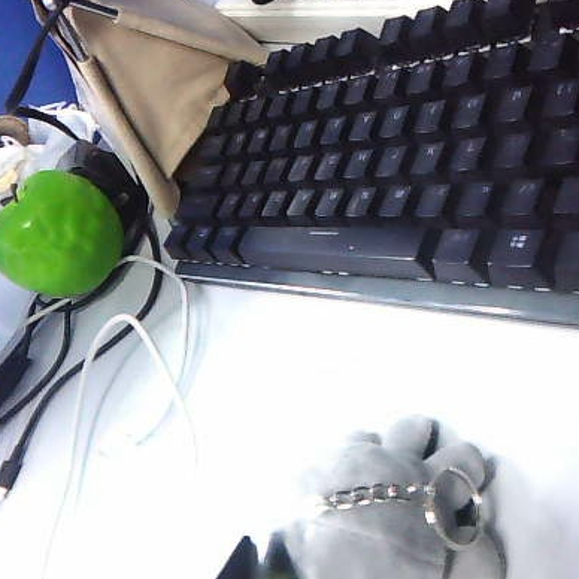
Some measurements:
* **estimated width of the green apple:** 6.9 cm.
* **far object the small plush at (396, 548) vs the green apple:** The green apple.
